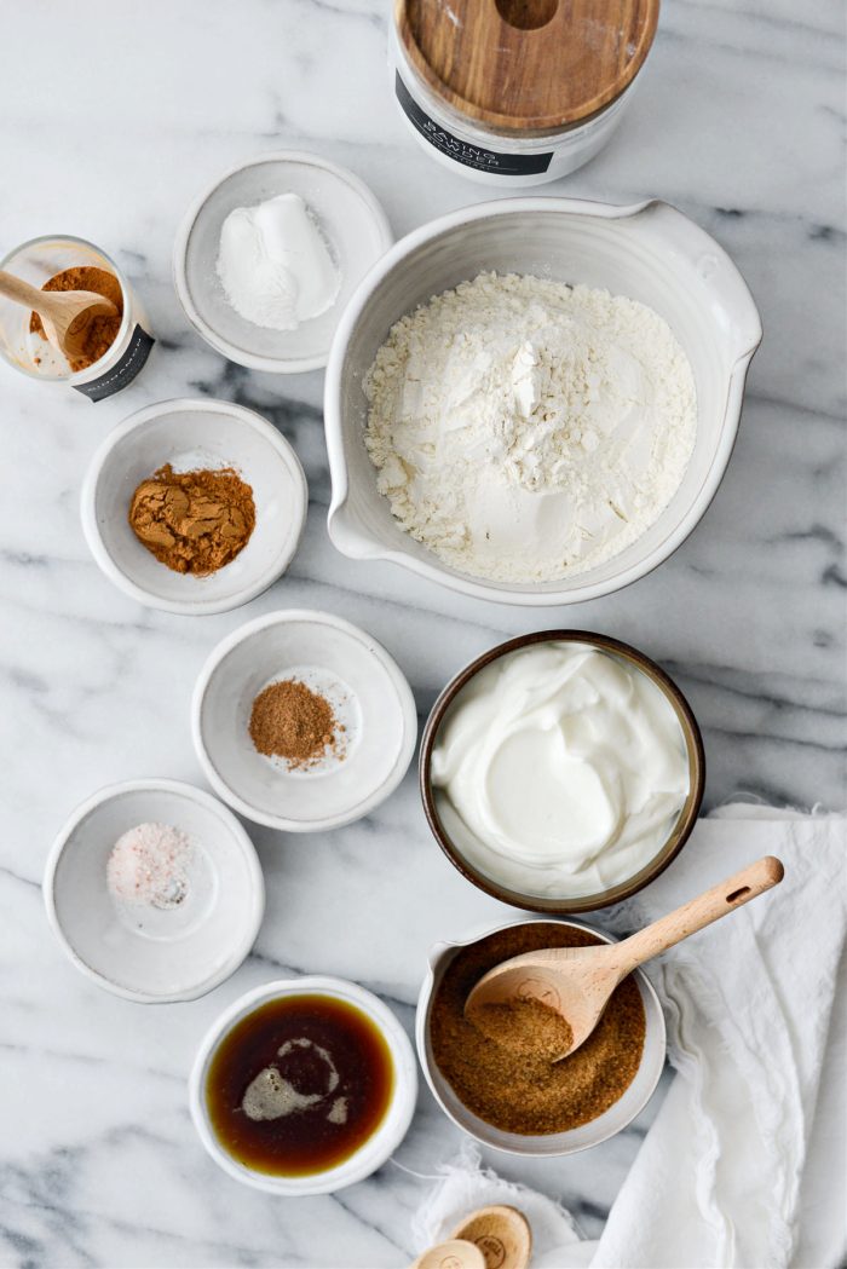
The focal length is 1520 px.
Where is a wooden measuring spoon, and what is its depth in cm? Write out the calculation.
Location: (610, 962)
Endpoints: (470, 1017), (783, 874)
Size in pixels = sqrt((783 - 470)^2 + (1017 - 874)^2) = 344 px
Real size: about 13.4 cm
Distance from the camera = focal length * real size / size in pixels = 1520 * 13.4 / 344 = 59.2 cm
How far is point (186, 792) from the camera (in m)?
0.627
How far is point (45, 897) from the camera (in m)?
0.631
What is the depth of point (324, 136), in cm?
62.2
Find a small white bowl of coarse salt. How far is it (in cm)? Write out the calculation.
Location: (154, 890)
Endpoints: (98, 792), (209, 990)
Size in pixels = sqrt((209 - 98)^2 + (990 - 792)^2) = 227 px
Real size: about 9.6 cm
Distance from the camera = focal length * real size / size in pixels = 1520 * 9.6 / 227 = 64.3 cm
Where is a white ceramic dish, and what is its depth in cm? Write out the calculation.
Location: (564, 255)
Endpoints: (332, 468), (732, 266)
Size in pixels = sqrt((732 - 332)^2 + (468 - 266)^2) = 448 px
Real size: about 16.4 cm
Distance from the camera = focal length * real size / size in pixels = 1520 * 16.4 / 448 = 55.6 cm
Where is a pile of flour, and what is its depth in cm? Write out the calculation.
Location: (530, 425)
Endpoints: (367, 440), (695, 410)
Size in pixels = sqrt((695 - 367)^2 + (440 - 410)^2) = 329 px
Real size: about 12.3 cm
Distance from the camera = focal length * real size / size in pixels = 1520 * 12.3 / 329 = 56.8 cm
